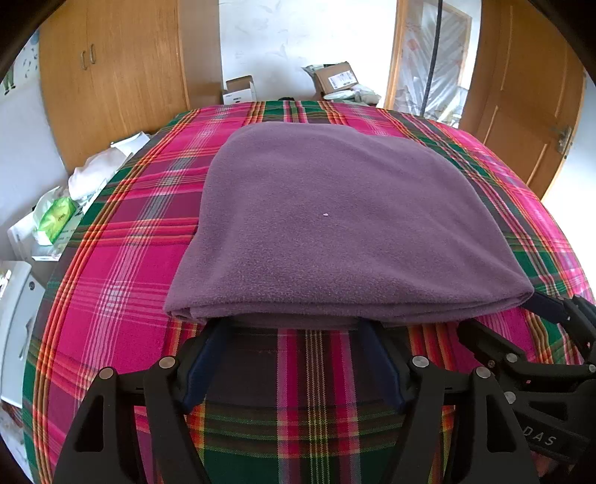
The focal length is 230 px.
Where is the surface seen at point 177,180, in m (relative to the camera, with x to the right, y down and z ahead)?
(-0.127, -0.081, 0.213)

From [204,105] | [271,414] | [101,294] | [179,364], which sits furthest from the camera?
[204,105]

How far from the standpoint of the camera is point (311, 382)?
104mm

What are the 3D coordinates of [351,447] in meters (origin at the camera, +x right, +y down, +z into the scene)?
(0.026, 0.093, 0.081)

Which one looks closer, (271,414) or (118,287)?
(271,414)

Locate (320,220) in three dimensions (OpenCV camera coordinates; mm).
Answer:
(12, -19, 116)

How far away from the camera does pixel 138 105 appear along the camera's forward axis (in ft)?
1.861

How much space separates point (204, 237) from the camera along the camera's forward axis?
11.9cm

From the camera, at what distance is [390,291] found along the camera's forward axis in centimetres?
9.4

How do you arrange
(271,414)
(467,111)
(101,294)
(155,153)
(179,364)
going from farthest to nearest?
(467,111) > (155,153) > (101,294) > (271,414) > (179,364)

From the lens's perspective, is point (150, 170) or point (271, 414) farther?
point (150, 170)

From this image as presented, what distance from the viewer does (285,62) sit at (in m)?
0.920

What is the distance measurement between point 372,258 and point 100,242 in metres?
0.230

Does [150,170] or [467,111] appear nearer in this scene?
[150,170]

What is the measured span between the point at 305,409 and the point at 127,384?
0.082 m

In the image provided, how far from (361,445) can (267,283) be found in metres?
0.094

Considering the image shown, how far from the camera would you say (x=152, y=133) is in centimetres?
67.1

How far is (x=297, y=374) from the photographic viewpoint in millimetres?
107

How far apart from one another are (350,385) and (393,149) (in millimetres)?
190

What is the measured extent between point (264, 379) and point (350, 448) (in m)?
0.058

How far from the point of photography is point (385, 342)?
0.085m

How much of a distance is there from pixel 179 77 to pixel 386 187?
2.738 ft

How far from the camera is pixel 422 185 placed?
0.503ft
